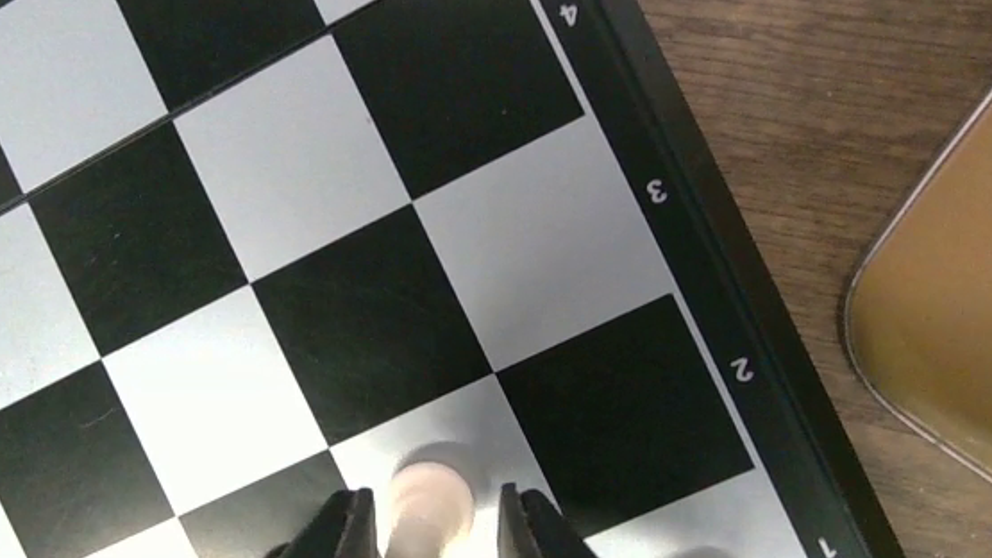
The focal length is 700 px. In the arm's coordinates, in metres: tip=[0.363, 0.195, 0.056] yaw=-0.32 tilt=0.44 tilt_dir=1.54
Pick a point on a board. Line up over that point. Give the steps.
Board: at (286, 176)
Where the gripper would land: (442, 509)
Gap right in the image: about -0.028 m
Gap up in the image: about 0.052 m
Image right, in the arm's axes = (cos(yaw), sin(yaw)) = (cos(-0.32), sin(-0.32)) = (0.949, -0.315)
Image up, in the arm's axes = (-sin(yaw), cos(yaw)) = (0.315, 0.949)
Move = gap right * image right + gap up * image up = -0.028 * (0.949, -0.315) + 0.052 * (0.315, 0.949) = (-0.010, 0.058) m
New position = tip + move = (0.363, 0.195) + (-0.010, 0.058) = (0.353, 0.253) m
Length of the move = sqrt((-0.010)^2 + 0.058^2) = 0.059 m
Lined up before moving (within 0.02 m)? 0.059 >= 0.02, so no
